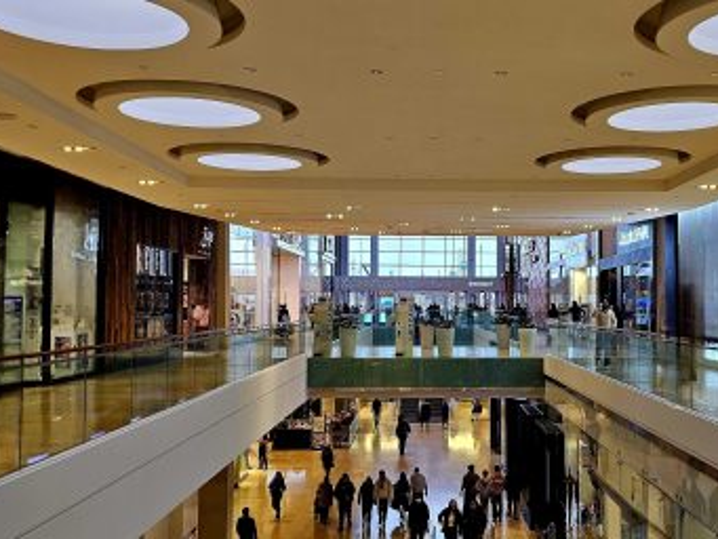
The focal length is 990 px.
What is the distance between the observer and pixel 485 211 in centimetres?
2110

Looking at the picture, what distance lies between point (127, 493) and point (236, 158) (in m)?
6.71

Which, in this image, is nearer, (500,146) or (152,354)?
(152,354)

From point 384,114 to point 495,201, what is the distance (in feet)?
26.4

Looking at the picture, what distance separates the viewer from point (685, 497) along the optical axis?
10.8 metres

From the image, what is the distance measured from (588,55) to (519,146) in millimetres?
4849

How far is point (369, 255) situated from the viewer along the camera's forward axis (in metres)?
69.1

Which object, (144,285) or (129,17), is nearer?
(129,17)

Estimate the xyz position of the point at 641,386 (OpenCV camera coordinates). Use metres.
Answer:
(3.61, 1.50, 12.38)

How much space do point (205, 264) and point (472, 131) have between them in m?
15.2

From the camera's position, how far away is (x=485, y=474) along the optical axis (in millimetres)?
22185

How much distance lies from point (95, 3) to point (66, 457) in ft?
10.9

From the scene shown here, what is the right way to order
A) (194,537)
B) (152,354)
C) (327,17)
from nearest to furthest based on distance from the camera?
1. (327,17)
2. (152,354)
3. (194,537)

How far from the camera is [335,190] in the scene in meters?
17.0

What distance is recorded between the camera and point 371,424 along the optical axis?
35.7m

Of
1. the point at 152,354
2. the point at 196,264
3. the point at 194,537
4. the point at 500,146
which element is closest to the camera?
the point at 152,354

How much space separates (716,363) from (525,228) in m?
17.4

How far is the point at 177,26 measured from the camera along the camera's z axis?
7615 millimetres

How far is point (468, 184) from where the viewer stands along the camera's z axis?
16747 millimetres

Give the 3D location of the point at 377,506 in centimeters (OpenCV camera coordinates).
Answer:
(39, 480, 1999)

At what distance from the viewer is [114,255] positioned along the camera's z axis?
19439 mm

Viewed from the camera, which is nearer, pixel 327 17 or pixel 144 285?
pixel 327 17

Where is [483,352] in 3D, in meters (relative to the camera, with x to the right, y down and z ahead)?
(2.70, 1.81, 21.26)
